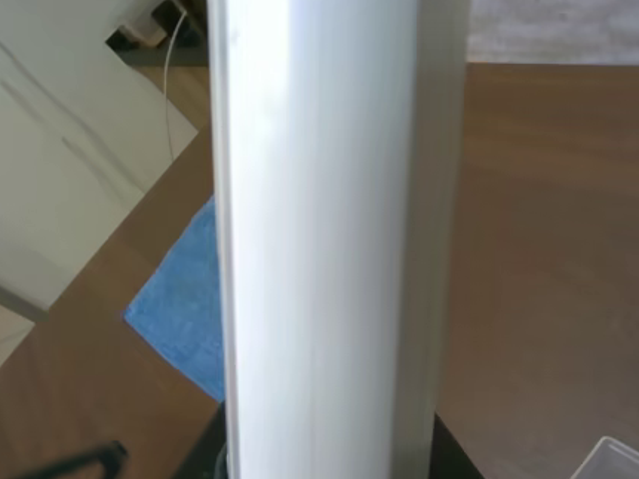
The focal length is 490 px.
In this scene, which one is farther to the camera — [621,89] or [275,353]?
[621,89]

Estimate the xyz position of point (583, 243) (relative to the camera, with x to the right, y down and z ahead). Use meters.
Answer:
(0.212, 0.004, 0.389)

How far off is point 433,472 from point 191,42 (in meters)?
1.238

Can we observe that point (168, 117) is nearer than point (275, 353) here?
No

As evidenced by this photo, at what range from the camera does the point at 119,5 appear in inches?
57.11

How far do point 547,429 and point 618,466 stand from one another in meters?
0.046

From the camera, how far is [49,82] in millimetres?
1376

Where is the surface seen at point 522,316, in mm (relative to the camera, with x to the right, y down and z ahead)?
(160, 61, 381)

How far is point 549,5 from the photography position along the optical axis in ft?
1.549

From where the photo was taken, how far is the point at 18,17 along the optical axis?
128.4cm

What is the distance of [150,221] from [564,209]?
608 mm

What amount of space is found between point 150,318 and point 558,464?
494mm

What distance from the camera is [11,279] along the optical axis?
1442 millimetres

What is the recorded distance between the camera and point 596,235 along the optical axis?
0.387 metres

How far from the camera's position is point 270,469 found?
0.204 ft

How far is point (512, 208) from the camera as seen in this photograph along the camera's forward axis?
0.443m

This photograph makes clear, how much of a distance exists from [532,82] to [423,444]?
537 mm

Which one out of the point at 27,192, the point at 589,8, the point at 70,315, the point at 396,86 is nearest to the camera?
the point at 396,86

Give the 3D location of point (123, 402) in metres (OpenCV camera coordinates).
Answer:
(-0.230, 0.192, 0.570)

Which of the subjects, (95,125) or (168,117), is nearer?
(95,125)

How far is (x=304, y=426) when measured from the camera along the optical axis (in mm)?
59

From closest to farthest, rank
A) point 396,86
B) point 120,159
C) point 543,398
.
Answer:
point 396,86, point 543,398, point 120,159

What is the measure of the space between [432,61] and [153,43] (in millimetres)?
1470
